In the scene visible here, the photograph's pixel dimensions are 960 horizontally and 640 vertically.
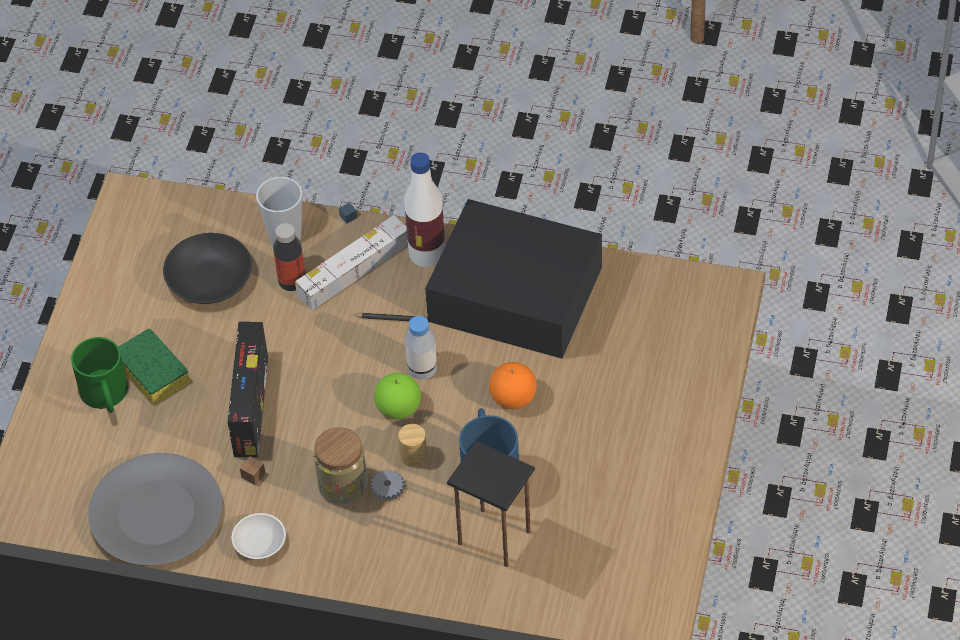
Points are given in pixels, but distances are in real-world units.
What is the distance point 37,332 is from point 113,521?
114.6 cm

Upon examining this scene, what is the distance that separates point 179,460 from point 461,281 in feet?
1.704

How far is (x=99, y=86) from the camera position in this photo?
5724 millimetres

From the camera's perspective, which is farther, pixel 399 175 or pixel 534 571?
pixel 399 175

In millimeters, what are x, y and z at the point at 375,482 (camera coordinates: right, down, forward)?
(-158, 246, 4297)

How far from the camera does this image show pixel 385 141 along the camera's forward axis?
5.609 meters

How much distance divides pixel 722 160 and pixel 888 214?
343 millimetres

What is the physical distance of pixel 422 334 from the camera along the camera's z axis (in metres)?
4.346

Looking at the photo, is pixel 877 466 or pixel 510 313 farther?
pixel 877 466

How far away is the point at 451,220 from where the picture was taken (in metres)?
5.481

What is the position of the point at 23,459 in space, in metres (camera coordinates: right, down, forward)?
(-0.702, 0.214, 4.359)

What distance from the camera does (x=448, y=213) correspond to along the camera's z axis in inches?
216.22

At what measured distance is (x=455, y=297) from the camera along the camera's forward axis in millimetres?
4413

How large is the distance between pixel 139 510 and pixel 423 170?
681mm

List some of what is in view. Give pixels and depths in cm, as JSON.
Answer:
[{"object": "bottle", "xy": [420, 349], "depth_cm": 436.2}]

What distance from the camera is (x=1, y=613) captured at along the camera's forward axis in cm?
406.4

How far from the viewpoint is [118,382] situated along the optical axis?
438.5 cm
